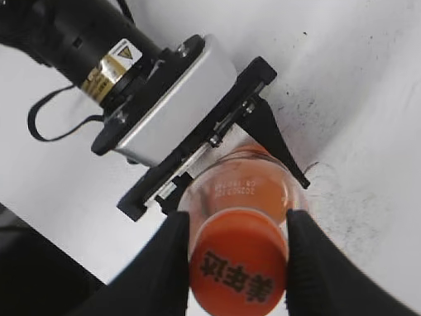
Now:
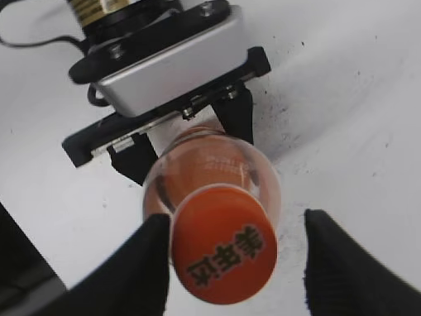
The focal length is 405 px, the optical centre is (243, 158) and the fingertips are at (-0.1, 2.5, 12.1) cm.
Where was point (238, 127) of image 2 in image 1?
[266, 138]
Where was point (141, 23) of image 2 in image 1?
[142, 82]
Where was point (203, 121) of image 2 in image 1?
[241, 140]
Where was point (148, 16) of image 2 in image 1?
[145, 73]
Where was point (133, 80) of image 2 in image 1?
[143, 136]
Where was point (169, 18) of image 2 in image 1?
[157, 70]
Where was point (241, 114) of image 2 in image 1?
[265, 124]
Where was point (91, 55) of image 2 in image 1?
[105, 127]
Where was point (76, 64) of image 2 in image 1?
[96, 139]
